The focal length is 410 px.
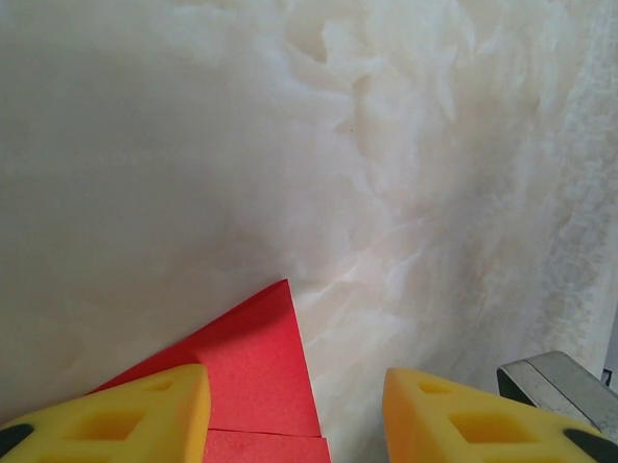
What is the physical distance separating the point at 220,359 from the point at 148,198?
0.137ft

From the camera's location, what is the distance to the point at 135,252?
7.8 centimetres

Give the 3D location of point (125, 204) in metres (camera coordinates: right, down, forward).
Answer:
(-0.034, -0.005, 0.075)

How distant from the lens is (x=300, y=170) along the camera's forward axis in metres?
0.10

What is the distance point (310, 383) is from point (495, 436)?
0.201 ft

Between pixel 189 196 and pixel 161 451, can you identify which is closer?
pixel 161 451

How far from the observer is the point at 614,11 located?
0.27m

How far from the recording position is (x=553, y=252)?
281 millimetres

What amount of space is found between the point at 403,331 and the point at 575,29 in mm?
194

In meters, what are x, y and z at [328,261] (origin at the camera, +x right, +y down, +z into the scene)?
(0.005, 0.009, 0.118)

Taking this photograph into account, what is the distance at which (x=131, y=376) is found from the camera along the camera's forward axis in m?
0.08

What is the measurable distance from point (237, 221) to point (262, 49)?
3.8cm

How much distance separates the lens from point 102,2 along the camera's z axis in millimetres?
66

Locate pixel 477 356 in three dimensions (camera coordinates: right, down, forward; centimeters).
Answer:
(8.9, 6.6, 21.8)

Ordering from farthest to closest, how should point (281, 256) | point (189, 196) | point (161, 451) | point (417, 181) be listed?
point (417, 181) → point (281, 256) → point (189, 196) → point (161, 451)

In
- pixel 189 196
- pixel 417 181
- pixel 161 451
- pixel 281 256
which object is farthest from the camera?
pixel 417 181

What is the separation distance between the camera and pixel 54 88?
63mm

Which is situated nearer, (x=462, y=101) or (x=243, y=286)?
(x=243, y=286)

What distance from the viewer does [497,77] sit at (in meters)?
0.17

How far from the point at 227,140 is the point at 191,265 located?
0.03 metres

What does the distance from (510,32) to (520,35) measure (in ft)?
0.04

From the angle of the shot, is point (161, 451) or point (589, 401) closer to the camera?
point (161, 451)

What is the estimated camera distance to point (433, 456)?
0.06 metres
